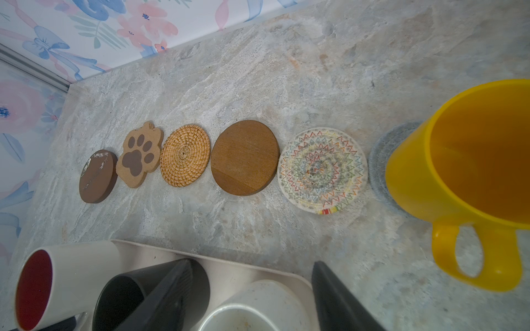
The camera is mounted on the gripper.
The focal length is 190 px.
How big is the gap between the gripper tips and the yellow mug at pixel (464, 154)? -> Estimated at 231mm.
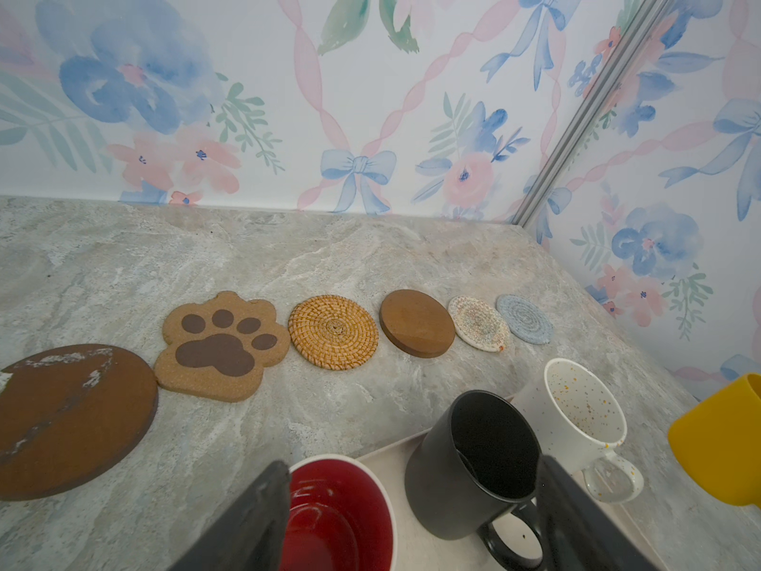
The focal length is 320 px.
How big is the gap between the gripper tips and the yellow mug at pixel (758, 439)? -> Estimated at 343mm.
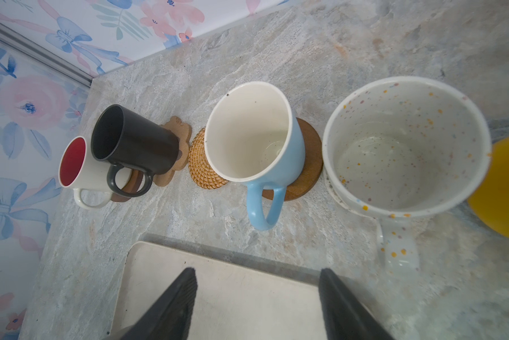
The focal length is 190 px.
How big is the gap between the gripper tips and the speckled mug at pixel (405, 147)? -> Estimated at 194mm.
